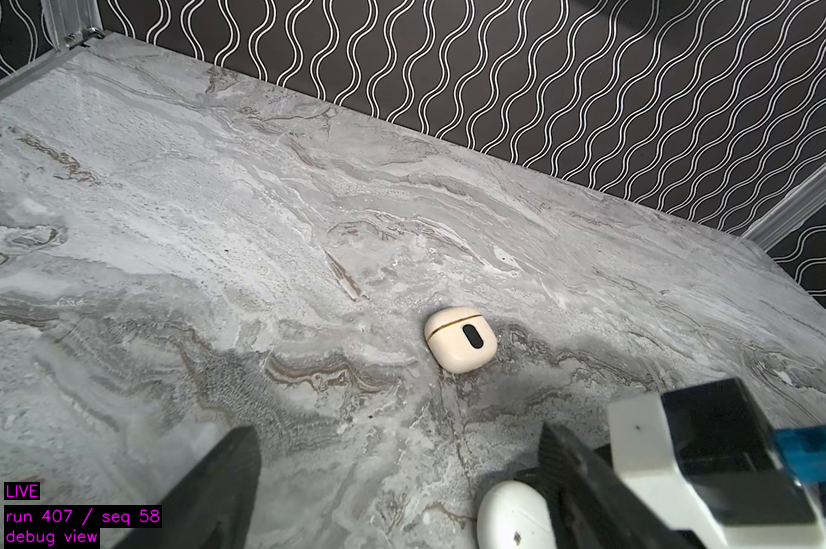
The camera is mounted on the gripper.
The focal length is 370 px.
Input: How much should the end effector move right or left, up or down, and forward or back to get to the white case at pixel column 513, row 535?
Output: right by 6.0 cm, then down by 13.2 cm, then forward by 4.7 cm
